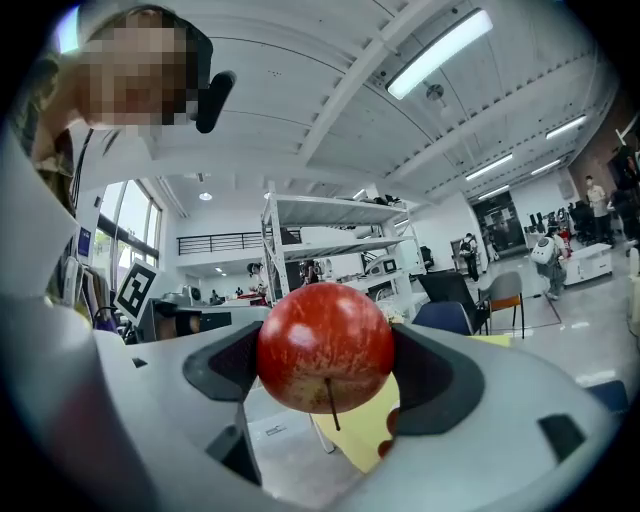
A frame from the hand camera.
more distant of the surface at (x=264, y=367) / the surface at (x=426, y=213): The surface at (x=426, y=213)
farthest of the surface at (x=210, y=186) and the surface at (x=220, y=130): The surface at (x=210, y=186)
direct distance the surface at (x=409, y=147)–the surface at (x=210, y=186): 6.49 m
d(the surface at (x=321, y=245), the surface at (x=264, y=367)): 1.19 m
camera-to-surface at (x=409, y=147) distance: 2.10 m
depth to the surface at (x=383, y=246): 2.32 m
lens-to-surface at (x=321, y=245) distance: 1.25 m
